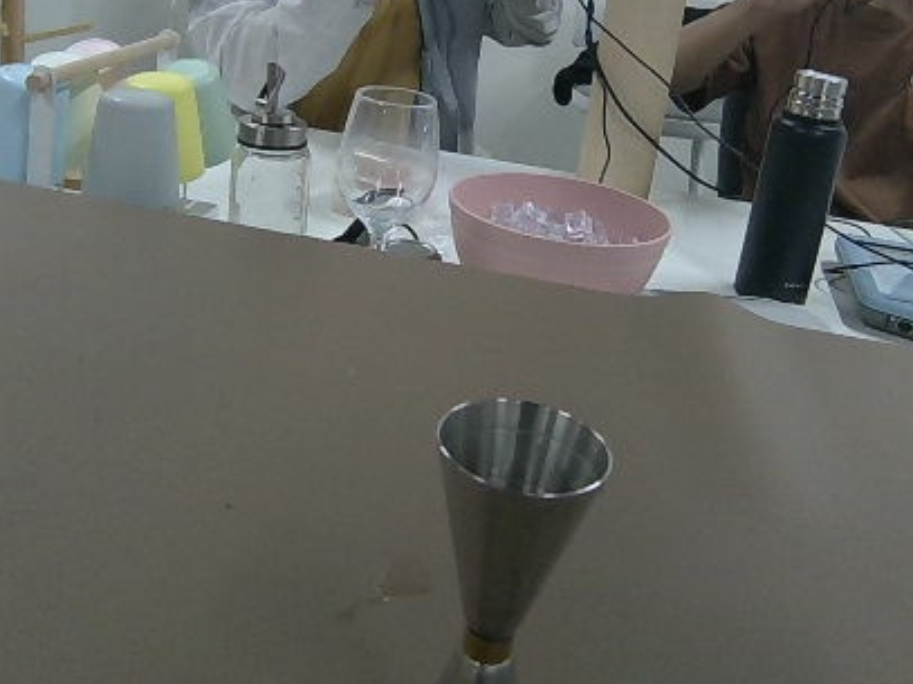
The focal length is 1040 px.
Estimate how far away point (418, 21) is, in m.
1.484
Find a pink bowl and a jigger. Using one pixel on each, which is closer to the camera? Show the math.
Pink bowl: pixel (618, 267), depth: about 83.6 cm
Jigger: pixel (523, 467), depth: about 29.8 cm
Depths: 29.8 < 83.6
Answer: jigger
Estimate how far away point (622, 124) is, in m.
1.271
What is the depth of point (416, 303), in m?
0.645
